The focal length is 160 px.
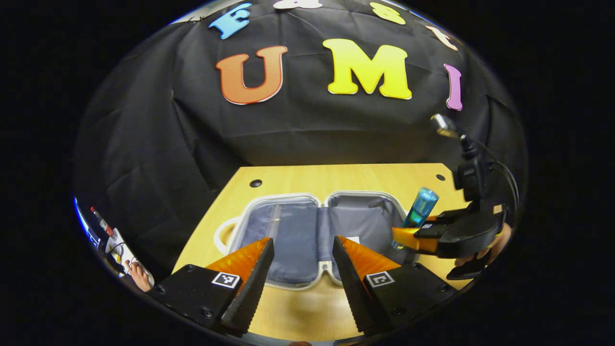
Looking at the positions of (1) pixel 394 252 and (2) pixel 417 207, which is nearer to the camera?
(2) pixel 417 207

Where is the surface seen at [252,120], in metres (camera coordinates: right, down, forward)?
(-0.222, -0.250, 0.554)

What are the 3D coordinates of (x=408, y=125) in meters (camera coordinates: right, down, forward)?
(0.436, -0.239, 0.517)

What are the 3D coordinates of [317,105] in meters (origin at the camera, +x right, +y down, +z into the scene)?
(0.039, -0.294, 0.512)

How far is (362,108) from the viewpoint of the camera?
19.88 inches

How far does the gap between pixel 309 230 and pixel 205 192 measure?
0.609 meters

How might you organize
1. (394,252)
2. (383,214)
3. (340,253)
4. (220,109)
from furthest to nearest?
(220,109), (383,214), (394,252), (340,253)

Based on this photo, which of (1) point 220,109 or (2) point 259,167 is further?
(2) point 259,167

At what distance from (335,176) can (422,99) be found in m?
0.559

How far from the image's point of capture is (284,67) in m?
0.427

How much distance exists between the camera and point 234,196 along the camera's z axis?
499 millimetres

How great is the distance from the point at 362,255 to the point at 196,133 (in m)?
0.792

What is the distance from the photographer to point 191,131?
0.546 meters

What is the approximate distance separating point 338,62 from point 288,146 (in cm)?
43.9

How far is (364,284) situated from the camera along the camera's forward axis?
0.063m

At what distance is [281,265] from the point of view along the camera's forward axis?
0.251 meters

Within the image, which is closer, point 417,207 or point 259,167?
point 417,207

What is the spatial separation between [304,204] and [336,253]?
268 millimetres

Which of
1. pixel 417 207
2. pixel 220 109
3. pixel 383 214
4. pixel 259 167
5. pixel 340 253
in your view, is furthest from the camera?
pixel 259 167

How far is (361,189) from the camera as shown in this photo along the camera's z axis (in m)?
0.530

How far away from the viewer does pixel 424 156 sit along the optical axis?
601 mm

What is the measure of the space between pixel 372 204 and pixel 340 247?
34.1 cm

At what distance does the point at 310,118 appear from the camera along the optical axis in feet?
1.794
